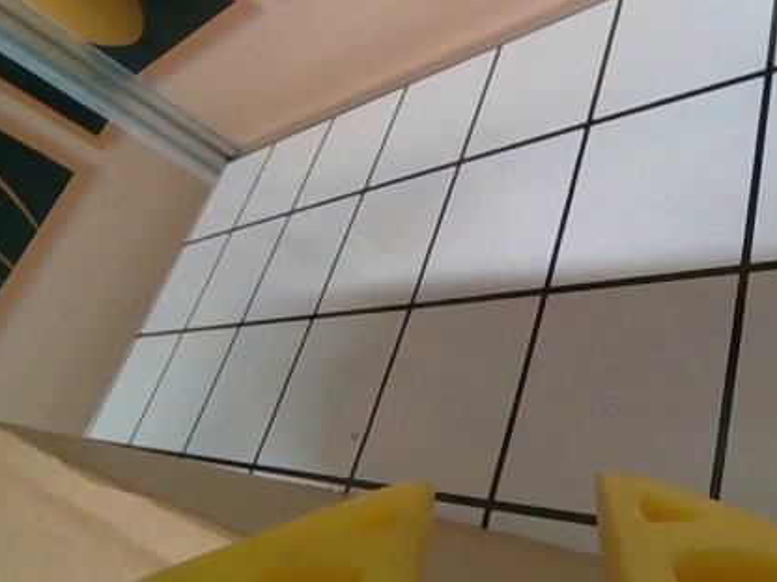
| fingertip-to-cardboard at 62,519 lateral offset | Left: 11.1 cm. |
